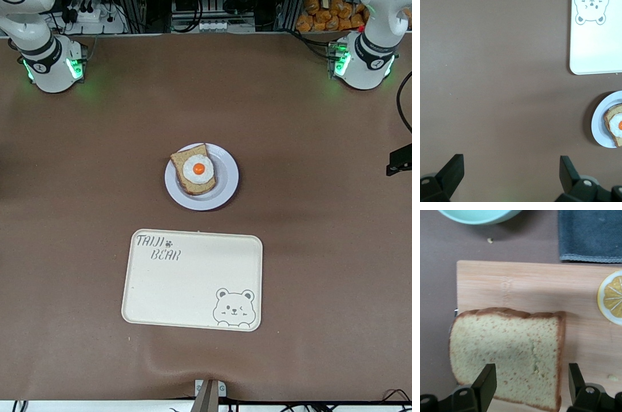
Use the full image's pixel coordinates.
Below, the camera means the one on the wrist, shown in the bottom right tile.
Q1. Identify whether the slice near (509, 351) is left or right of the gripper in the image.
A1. left

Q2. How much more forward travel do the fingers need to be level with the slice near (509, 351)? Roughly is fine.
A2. approximately 2 in

